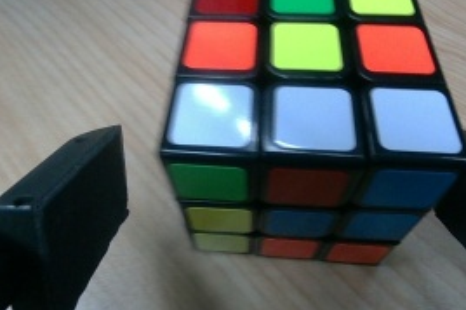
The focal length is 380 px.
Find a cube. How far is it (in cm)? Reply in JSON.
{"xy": [310, 122], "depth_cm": 6.9}
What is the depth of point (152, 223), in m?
0.118
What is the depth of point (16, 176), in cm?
12.8
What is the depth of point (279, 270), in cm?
10.9
